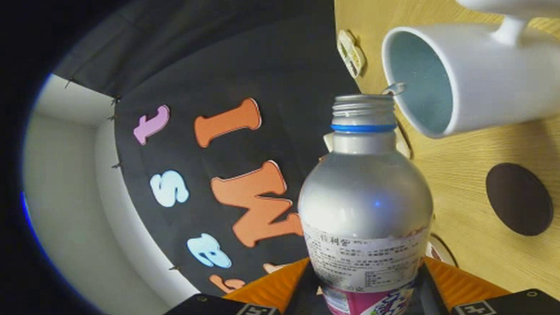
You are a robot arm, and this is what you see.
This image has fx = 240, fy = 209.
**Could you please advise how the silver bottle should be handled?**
Hold it firmly around the body and tilt it slowly, since its top is uncapped and any contents could spill.

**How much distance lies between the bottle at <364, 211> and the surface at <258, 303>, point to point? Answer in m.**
0.068

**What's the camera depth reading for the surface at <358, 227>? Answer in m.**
0.083

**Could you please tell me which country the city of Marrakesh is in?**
Morocco

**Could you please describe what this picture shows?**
A gripper holds a silver metal bottle near a white mug over a wood-grain surface, with colourful letters on a dark backdrop to the side.

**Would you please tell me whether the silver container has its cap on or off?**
The cap is off.

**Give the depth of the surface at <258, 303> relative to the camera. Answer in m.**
0.088

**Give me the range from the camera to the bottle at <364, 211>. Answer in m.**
0.083

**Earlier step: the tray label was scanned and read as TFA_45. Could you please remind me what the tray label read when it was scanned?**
The tray label read TFA_45.

